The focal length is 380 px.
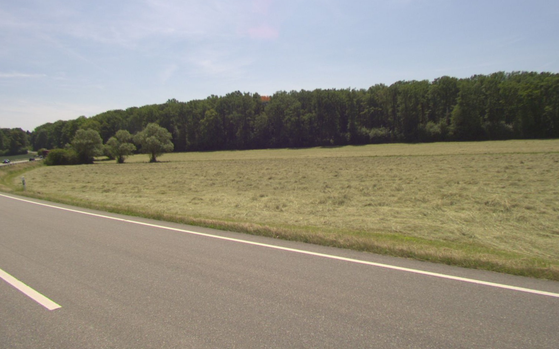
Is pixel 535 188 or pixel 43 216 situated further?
pixel 535 188

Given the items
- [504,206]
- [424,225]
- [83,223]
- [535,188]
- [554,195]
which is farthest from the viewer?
[535,188]

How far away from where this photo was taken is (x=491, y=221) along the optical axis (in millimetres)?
12072

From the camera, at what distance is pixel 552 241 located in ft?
32.9

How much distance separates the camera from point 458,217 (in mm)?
12591

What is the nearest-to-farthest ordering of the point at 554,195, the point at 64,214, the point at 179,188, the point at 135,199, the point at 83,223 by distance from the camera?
the point at 83,223 → the point at 64,214 → the point at 554,195 → the point at 135,199 → the point at 179,188

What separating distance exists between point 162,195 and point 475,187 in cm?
2072

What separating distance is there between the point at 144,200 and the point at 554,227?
21.4 meters

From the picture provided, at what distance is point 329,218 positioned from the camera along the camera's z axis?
567 inches

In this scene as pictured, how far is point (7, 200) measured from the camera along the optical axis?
59.8 feet

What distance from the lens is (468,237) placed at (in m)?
10.2

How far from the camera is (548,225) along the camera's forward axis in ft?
37.1

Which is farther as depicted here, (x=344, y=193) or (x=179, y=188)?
(x=179, y=188)

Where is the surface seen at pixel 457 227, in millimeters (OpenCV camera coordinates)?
(4953, 1439, 10777)

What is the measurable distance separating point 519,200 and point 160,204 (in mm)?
18390

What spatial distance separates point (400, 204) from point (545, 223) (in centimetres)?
562

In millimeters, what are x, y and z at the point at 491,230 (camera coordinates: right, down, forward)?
(5987, 1535, 10996)

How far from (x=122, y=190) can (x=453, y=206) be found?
26942mm

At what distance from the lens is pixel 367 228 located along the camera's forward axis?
11.7m

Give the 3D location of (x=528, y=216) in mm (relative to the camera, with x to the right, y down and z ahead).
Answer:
(7947, 1302, 12427)

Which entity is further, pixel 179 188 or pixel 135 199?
pixel 179 188

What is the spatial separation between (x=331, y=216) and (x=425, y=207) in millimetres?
3676

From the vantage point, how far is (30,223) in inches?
408
